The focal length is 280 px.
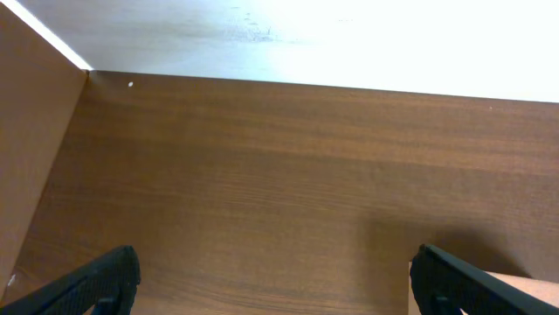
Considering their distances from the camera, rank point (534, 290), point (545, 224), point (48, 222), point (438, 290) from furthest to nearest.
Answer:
point (48, 222) → point (545, 224) → point (534, 290) → point (438, 290)

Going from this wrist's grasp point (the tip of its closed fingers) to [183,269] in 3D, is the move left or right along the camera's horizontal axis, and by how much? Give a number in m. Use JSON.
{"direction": "left", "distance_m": 0.162}

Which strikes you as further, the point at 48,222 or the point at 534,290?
the point at 48,222

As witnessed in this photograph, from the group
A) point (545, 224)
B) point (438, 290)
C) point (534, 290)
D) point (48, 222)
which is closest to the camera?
point (438, 290)

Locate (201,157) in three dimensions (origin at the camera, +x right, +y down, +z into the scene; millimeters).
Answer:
(-151, -1, 542)

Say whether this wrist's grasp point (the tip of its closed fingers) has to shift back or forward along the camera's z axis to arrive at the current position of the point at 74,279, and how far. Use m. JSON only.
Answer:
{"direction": "back", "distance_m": 0.027}

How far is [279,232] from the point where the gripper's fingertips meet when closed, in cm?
40.5

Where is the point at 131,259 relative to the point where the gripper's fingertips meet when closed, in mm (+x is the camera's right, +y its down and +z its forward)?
(-47, -1, -4)

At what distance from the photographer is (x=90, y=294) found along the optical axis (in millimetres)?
71

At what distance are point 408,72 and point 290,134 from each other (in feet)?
0.790

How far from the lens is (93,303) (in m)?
0.073

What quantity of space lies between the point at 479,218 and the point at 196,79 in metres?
0.597

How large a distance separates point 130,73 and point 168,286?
44.7 centimetres

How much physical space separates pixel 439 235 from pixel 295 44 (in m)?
0.402

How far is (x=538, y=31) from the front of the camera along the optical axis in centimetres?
39.2

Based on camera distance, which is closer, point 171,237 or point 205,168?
point 171,237

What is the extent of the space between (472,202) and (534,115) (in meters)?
0.223

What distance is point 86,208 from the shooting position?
20.50 inches

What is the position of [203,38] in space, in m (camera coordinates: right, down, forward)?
(-0.134, -0.206, 0.488)

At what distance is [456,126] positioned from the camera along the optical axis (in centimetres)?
53.6

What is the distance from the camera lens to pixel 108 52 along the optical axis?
0.559 meters

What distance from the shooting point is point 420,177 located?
50.8 cm

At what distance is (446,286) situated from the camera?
0.076 meters

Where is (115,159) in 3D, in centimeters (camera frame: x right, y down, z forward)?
(-32.2, 0.3, 55.1)

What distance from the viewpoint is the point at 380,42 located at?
448mm

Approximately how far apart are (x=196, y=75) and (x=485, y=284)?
2.023ft

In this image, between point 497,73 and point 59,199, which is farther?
point 59,199
